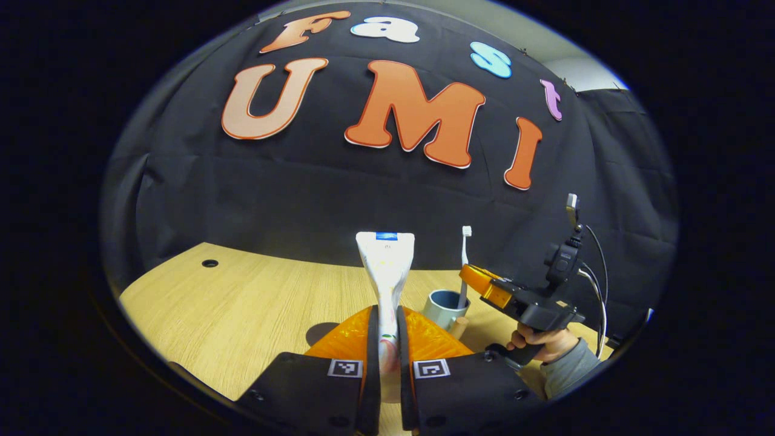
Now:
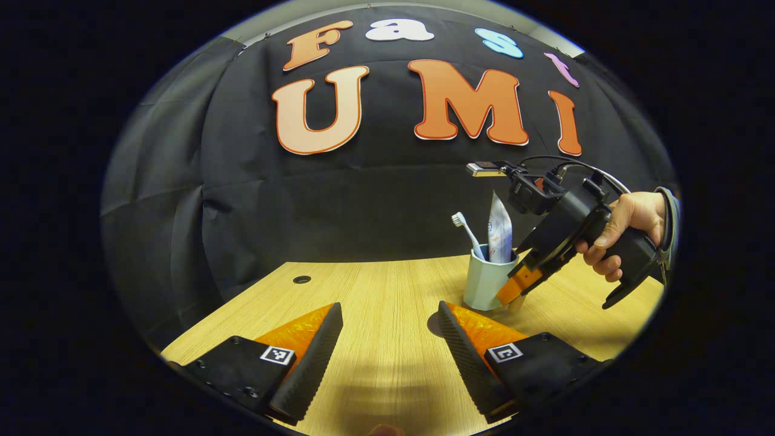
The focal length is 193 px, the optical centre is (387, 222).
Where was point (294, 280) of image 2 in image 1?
[203, 262]
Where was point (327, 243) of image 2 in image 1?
[239, 232]
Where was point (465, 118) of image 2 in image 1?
[405, 129]
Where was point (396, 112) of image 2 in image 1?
[336, 110]
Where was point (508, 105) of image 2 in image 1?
[459, 123]
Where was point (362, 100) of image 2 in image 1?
[307, 93]
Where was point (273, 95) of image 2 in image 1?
[237, 75]
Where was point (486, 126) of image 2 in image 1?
[425, 140]
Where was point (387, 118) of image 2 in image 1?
[323, 115]
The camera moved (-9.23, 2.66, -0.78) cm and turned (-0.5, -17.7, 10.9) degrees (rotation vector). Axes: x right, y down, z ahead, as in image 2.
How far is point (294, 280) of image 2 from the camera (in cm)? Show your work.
Same point in image 1: (203, 262)
Lens distortion: too large to triangulate
Estimated depth ~ 52.8 cm
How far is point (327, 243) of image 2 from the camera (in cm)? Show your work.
Same point in image 1: (239, 232)
Lens distortion: too large to triangulate
Estimated depth ~ 62.4 cm
